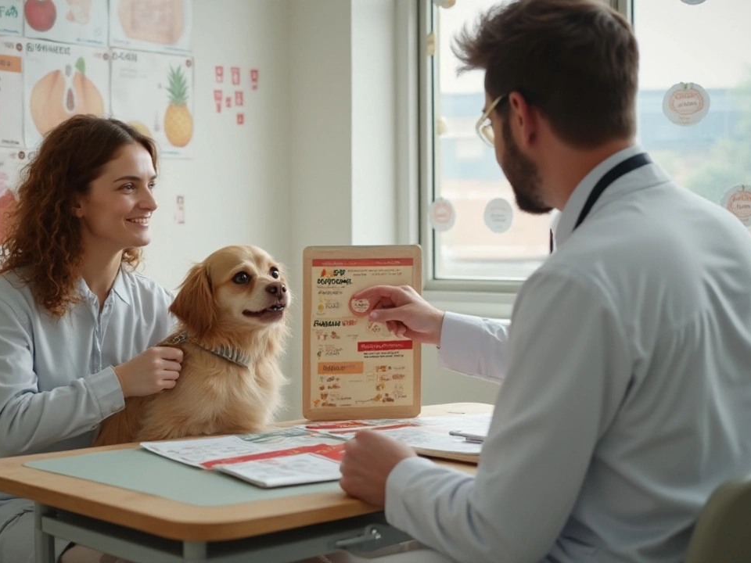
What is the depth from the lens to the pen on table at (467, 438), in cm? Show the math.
Opposite edges: (448, 433), (484, 440)
True size across the view ~ 6.7 cm
Size in the image = sqrt((484 - 448)**2 + (440 - 433)**2) = 37 px
Focal length ~ 950 px
Distance = focal length * true size / size in the image = 950 * 6.7 / 37 = 172.0 cm
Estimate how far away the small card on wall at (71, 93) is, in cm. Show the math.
Opposite edges: (33, 39), (33, 147)
True size across the view ~ 33.8 cm
Size in the image = 147 - 39 = 108 px
Distance = focal length * true size / size in the image = 950 * 33.8 / 108 = 297.3 cm
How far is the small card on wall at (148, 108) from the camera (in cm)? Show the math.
Opposite edges: (164, 53), (164, 156)
True size across the view ~ 34.5 cm
Size in the image = 156 - 53 = 103 px
Distance = focal length * true size / size in the image = 950 * 34.5 / 103 = 318.2 cm
